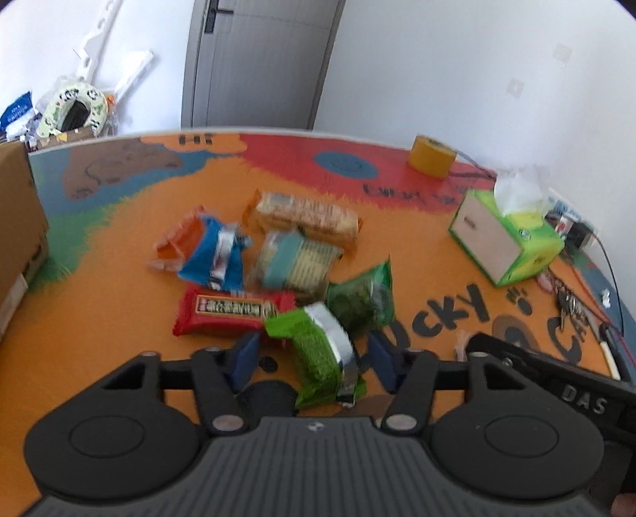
Question: From the camera's view, which side of the yellow tape roll seen at <431, 161> faces away from the red bar seen at <235, 312>, left or right, so a sideways reach there won't hit the red bar seen at <235, 312>?
Answer: right

Question: If a zoomed-in crop is centered on the blue packet seen at <217, 259> and I want it on the dark green packet seen at <364, 304> instead, which way do I slide the crop, left or right?
Answer: right

Question: If you average the pixel positions of the red bar seen at <235, 312> and the yellow tape roll seen at <431, 161>, is the result to the right or left of the red bar seen at <235, 312>?
Answer: right

Question: In a horizontally flipped print of this photo, which half, right or left, should you tell a friend to check for the blue packet seen at <217, 259>?
Answer: right

